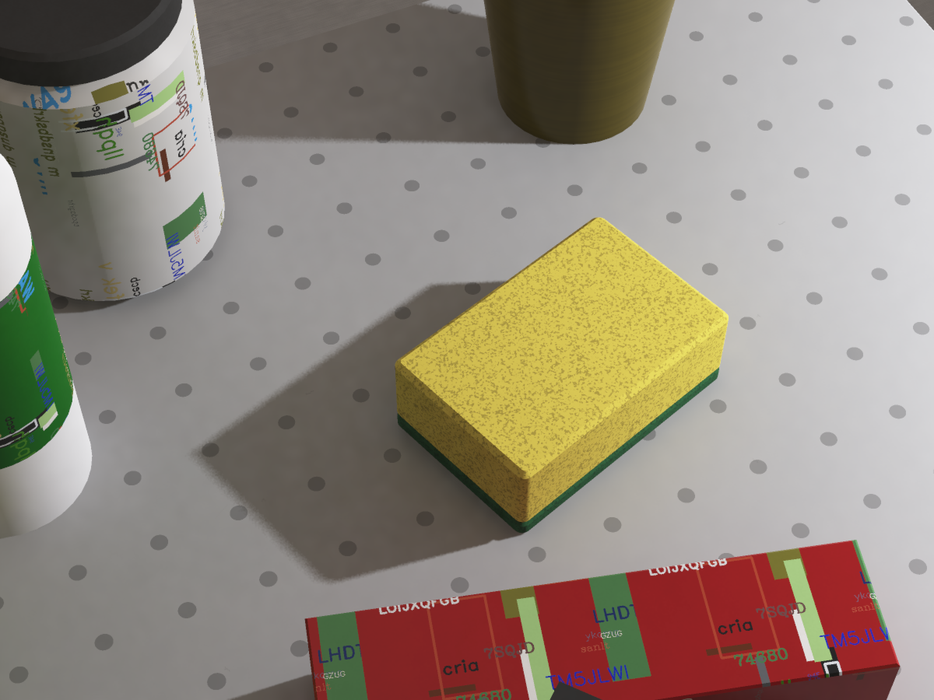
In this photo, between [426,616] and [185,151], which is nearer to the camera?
[426,616]

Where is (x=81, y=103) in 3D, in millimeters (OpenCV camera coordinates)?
(-127, -81, 607)

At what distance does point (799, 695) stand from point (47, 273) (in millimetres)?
313

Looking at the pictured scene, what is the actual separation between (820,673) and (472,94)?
0.307m

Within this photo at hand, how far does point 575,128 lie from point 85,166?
20.6cm

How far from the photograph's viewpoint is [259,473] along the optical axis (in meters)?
0.647

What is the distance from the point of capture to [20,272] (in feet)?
1.805

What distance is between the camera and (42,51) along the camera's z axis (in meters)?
0.594

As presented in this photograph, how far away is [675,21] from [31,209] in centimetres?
29.4

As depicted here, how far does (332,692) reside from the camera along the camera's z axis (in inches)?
21.82

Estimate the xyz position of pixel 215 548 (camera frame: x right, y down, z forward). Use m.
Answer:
(-0.086, 0.068, 0.628)

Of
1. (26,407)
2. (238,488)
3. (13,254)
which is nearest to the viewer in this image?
(13,254)

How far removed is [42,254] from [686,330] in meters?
0.235

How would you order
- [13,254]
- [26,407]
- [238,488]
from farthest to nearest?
[238,488] → [26,407] → [13,254]

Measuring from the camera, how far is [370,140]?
0.745 m

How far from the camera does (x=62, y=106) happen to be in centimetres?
60.6

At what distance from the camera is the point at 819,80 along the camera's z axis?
767 mm

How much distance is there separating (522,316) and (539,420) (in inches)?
1.77

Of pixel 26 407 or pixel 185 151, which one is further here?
pixel 185 151

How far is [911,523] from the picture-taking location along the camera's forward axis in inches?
24.99

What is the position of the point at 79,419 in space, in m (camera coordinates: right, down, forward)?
(-0.133, 0.024, 0.629)

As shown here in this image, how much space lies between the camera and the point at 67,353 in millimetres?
679
